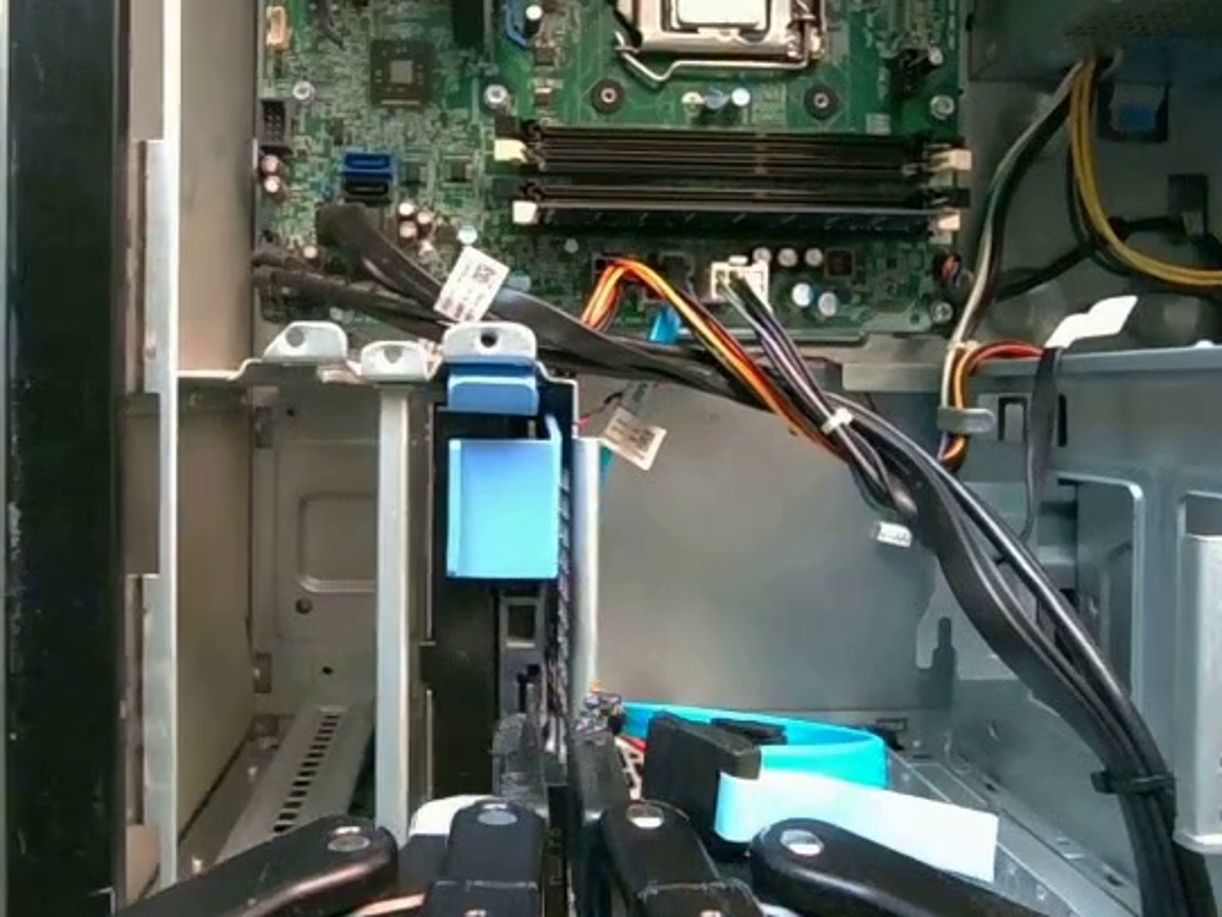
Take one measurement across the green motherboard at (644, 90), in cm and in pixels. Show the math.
Real size ≈ 24.3 cm
Endpoints: (260, 86), (958, 94)
Apparent size = √((958 - 260)² + (94 - 86)²) = 698 px
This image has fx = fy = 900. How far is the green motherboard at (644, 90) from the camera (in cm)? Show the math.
Distance = focal length × real size / apparent size = 900 × 24.3 / 698 = 31.3 cm
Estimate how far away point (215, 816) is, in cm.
23.3
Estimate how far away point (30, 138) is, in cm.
14.7
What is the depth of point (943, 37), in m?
0.313
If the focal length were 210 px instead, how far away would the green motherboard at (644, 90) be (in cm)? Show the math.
Distance = focal length × real size / apparent size = 210 × 24.3 / 698 = 7.3 cm
